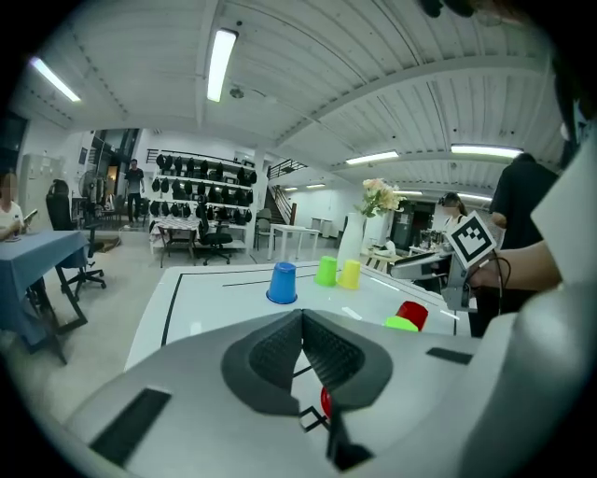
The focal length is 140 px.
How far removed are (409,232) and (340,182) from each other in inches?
124.44

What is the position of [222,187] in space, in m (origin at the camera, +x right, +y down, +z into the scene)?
(-1.521, -1.057, 2.504)

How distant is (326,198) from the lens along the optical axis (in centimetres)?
503.8

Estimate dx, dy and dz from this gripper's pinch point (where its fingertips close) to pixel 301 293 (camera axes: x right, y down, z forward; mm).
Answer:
(-1, 82, 232)

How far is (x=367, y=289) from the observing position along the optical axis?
40.6 cm

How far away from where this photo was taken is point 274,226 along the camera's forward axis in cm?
268.6

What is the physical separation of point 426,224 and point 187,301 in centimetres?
611.7

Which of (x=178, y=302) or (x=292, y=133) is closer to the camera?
(x=178, y=302)

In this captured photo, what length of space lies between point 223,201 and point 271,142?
2.044 m

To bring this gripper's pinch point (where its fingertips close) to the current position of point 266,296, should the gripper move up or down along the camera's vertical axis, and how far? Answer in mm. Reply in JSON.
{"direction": "down", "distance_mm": 76}

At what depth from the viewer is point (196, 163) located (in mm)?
2139

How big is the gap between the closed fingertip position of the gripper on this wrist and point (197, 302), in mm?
249

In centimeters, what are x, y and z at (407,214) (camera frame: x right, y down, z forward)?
(401.7, -96.1, 441.9)

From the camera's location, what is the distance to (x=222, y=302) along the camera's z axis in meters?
0.252

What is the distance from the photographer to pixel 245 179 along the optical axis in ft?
8.871

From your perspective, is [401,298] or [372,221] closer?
[401,298]

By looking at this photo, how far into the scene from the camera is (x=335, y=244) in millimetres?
5012

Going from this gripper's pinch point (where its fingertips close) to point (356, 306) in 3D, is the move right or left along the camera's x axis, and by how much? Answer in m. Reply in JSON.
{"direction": "right", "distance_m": 0.133}

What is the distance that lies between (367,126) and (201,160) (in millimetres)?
3141

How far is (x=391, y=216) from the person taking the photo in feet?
15.560

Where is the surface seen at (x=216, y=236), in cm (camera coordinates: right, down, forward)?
(-141.7, -6.0, 223.1)

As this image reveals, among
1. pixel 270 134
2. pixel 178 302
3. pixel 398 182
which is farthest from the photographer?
pixel 398 182

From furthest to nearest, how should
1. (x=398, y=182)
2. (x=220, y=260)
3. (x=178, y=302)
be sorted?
(x=398, y=182) > (x=220, y=260) > (x=178, y=302)

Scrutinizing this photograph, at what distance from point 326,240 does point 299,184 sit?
2.366 meters

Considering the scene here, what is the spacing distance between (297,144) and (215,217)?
275.8cm

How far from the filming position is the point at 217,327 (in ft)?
0.614

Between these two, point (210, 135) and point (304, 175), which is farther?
point (304, 175)
